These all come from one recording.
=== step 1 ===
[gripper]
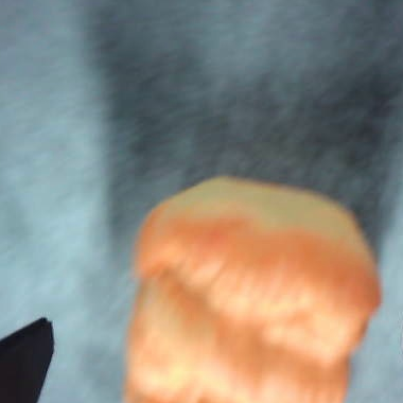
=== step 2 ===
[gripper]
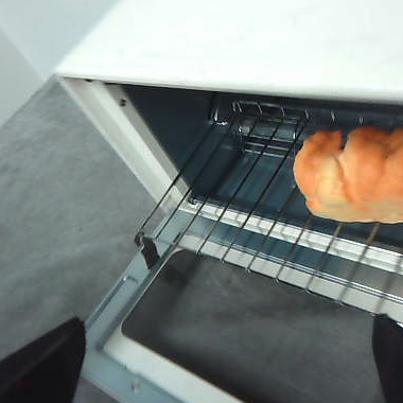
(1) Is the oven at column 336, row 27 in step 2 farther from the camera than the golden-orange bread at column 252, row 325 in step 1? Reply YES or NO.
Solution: YES.
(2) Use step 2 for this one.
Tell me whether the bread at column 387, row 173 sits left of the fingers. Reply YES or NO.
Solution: NO.
